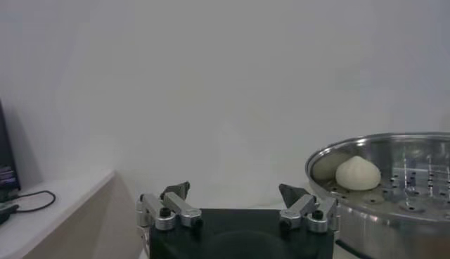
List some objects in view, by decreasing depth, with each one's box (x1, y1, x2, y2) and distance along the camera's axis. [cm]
black monitor: [0, 102, 20, 192], 62.3 cm
white steamed bun: [336, 156, 381, 191], 42.3 cm
metal steamer pot: [306, 132, 450, 259], 23.2 cm

